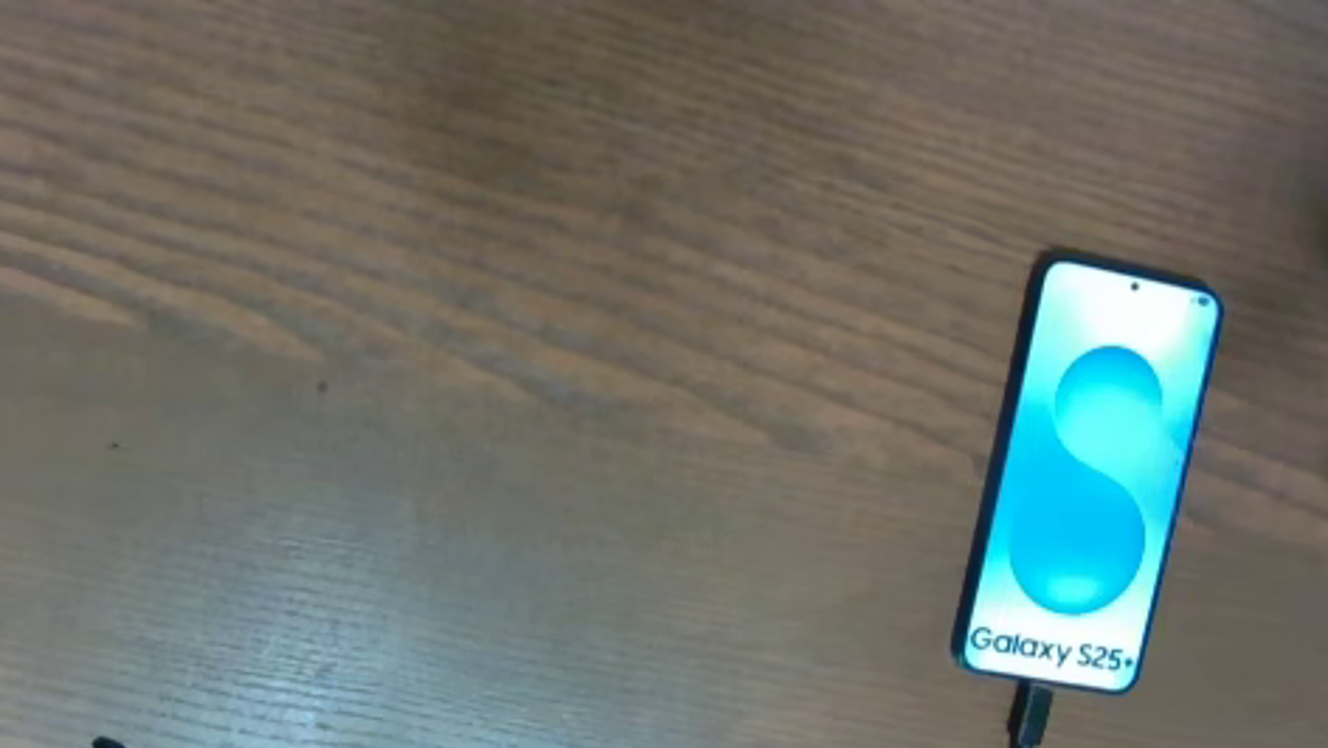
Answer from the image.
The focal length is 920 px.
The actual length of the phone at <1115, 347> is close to 16 cm.
